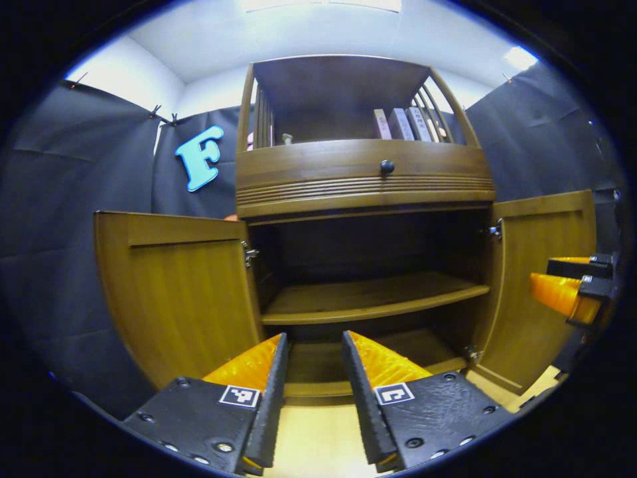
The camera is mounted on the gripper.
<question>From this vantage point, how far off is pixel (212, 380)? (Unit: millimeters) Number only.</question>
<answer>67</answer>
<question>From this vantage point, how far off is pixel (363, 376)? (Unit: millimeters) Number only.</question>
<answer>76</answer>
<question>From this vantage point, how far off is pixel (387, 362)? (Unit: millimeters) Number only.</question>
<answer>86</answer>
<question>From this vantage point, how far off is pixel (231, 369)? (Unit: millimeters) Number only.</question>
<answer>80</answer>
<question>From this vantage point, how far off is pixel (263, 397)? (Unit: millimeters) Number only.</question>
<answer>57</answer>
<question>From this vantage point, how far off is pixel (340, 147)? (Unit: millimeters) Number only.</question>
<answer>223</answer>
